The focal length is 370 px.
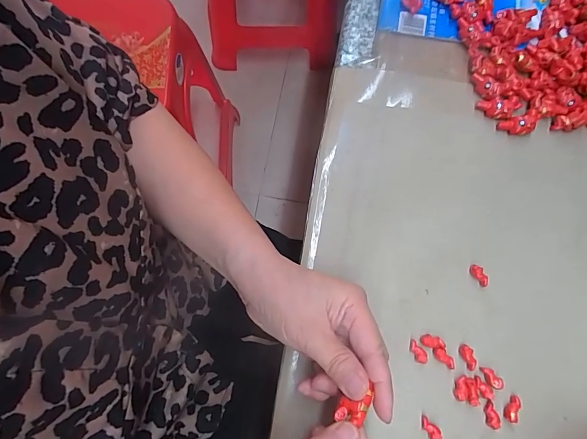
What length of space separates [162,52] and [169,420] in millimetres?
587

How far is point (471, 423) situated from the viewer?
275 mm

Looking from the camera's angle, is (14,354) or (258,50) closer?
(14,354)

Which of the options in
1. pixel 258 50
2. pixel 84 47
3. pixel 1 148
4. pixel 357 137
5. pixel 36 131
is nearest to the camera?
pixel 1 148

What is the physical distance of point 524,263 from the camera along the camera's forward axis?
1.024 feet

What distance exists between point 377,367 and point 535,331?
0.156 metres

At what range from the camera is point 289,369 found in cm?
29.2

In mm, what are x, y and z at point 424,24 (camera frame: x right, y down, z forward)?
(128, -190, 364)

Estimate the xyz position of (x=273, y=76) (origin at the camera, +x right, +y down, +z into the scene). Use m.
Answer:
(-0.064, -0.461, 1.207)

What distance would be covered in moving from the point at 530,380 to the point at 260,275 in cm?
22.6

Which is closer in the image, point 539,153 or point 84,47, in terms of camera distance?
point 84,47

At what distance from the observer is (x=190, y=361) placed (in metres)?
0.363

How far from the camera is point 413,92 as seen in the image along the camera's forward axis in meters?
0.343

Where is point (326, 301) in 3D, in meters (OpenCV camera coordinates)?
(0.022, 0.054, 0.247)

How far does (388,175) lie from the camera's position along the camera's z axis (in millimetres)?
319

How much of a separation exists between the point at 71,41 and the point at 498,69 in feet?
1.152

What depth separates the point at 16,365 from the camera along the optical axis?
0.589 feet

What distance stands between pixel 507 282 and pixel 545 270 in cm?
3.7

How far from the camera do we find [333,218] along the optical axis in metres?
0.319

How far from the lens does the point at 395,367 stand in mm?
288

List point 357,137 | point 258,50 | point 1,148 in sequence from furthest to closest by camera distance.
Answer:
point 258,50
point 357,137
point 1,148

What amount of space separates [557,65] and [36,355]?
0.441 metres

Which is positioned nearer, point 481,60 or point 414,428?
point 414,428
